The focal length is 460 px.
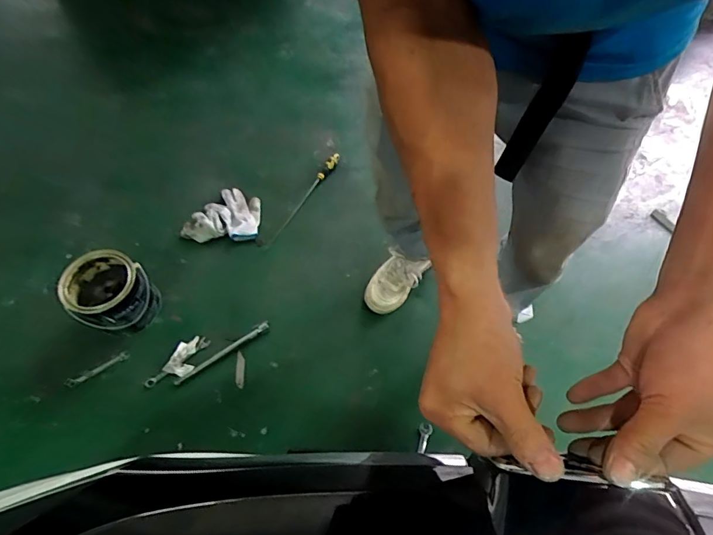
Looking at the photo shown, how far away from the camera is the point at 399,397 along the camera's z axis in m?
1.092

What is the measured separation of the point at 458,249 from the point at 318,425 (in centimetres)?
88.6

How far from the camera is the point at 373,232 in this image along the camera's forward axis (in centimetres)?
136.0

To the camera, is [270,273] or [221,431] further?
[270,273]

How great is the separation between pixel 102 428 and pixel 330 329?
0.586 meters

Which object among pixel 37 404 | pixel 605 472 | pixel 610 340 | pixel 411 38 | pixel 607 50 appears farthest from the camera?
pixel 610 340

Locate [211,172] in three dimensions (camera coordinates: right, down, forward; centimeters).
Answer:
(-44.7, -29.5, 146.7)

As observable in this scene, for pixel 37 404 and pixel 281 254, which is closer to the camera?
pixel 37 404

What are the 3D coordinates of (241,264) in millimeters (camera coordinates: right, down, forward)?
(-305, -7, 1262)

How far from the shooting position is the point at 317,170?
4.878 ft

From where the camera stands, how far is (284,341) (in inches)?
46.34

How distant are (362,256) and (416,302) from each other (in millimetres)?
230

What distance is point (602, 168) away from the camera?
22.87 inches

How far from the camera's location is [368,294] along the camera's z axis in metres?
1.188

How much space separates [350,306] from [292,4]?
128.1 centimetres

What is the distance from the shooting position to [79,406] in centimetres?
108.6

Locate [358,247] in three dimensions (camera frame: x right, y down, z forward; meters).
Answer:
(0.010, -0.057, 1.333)

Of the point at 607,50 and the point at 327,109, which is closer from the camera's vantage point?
the point at 607,50

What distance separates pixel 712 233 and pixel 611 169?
359 millimetres

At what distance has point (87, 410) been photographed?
3.629ft

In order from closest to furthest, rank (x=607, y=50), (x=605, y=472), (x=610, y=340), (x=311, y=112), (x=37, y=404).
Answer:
1. (x=605, y=472)
2. (x=607, y=50)
3. (x=37, y=404)
4. (x=610, y=340)
5. (x=311, y=112)

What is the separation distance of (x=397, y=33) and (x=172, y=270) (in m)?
1.068

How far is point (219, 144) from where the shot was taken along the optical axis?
1392 millimetres
